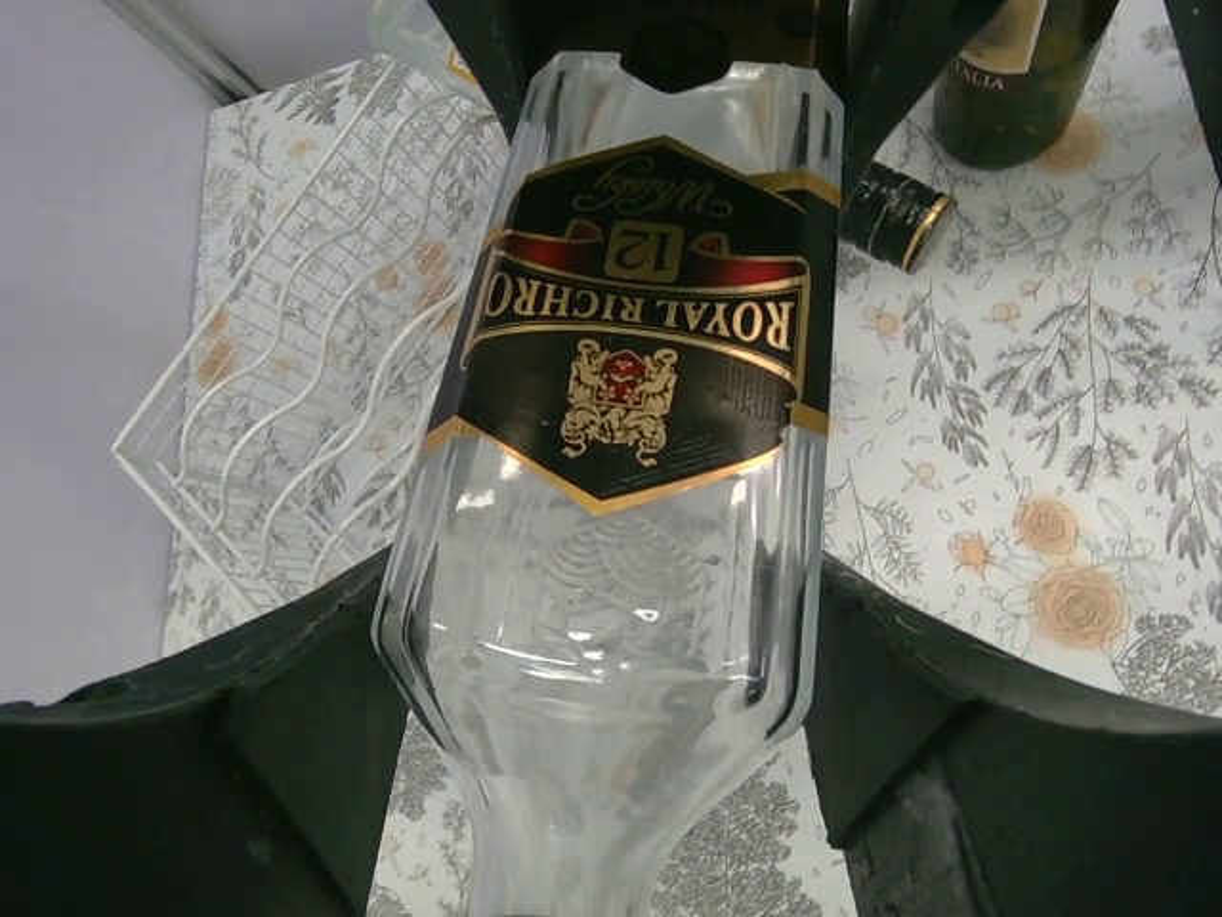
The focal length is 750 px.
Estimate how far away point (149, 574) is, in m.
0.54
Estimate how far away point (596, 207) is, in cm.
12.9
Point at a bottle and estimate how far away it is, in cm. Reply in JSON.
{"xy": [596, 621], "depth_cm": 10.6}
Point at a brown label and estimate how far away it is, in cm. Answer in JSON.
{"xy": [642, 342], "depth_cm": 11.9}
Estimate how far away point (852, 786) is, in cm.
10.7
